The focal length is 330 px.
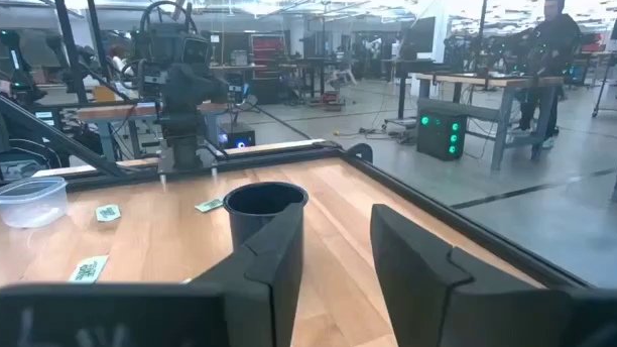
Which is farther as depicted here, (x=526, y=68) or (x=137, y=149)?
(x=526, y=68)

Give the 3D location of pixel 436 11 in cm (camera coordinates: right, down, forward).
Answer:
(163.4, -207.2, 415.4)

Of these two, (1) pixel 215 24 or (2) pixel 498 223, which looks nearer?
(2) pixel 498 223

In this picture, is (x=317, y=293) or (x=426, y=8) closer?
(x=317, y=293)

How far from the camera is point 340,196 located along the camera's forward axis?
0.616 m

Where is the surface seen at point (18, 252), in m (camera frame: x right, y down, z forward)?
(-0.403, 0.110, 0.448)

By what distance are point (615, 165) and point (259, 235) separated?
4585 mm

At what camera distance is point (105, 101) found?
197.6 cm

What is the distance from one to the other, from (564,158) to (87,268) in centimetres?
450.4

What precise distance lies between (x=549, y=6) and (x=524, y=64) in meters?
0.731

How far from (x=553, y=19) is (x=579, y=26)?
256mm

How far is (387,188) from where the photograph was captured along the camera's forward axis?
2.127ft

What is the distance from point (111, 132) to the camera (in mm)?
1872

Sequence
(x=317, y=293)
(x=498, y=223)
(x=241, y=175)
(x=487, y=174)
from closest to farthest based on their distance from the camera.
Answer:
(x=317, y=293), (x=241, y=175), (x=498, y=223), (x=487, y=174)

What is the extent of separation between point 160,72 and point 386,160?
3.363 meters

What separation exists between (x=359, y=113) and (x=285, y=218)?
5.319m

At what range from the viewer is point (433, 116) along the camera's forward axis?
374.5 cm

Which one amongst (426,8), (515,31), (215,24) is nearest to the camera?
(515,31)

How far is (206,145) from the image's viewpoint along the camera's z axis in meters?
0.763

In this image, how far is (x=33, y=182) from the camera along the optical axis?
1.819 feet

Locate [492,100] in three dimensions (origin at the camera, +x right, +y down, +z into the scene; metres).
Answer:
(2.213, -0.878, 3.914)

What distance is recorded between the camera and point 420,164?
3.575 meters

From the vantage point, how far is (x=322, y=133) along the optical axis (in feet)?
14.028
